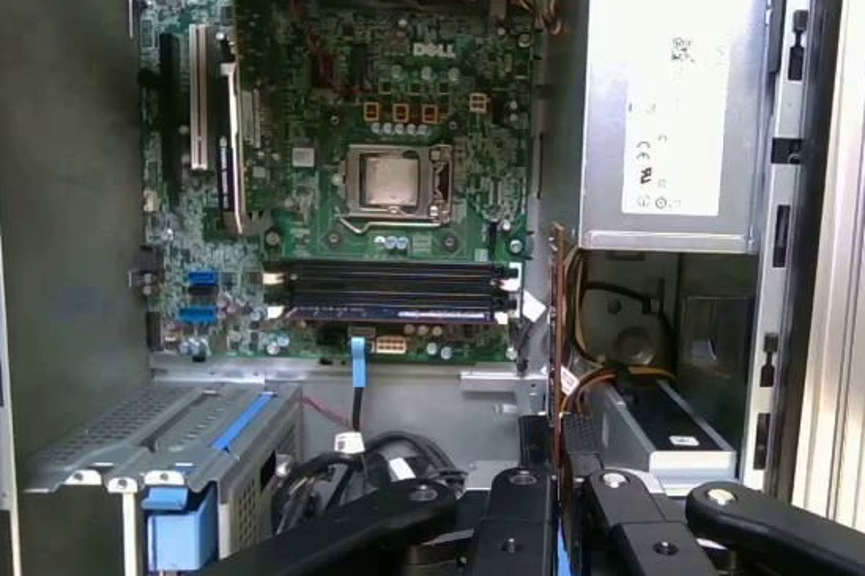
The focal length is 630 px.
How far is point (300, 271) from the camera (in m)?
0.399
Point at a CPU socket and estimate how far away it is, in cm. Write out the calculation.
Location: (397, 183)
Edge pixels: (347, 184), (451, 184)
Apparent size = 451 - 347 = 104 px
Real size: about 6.6 cm
Distance = focal length * real size / apparent size = 630 * 6.6 / 104 = 40.0 cm
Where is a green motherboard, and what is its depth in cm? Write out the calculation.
Location: (375, 110)
Edge pixels: (143, 152), (529, 161)
Apparent size = sqrt((529 - 143)^2 + (161 - 152)^2) = 386 px
Real size: about 24.4 cm
Distance = focal length * real size / apparent size = 630 * 24.4 / 386 = 39.8 cm
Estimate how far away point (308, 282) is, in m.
0.399
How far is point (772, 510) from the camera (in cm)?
10.6
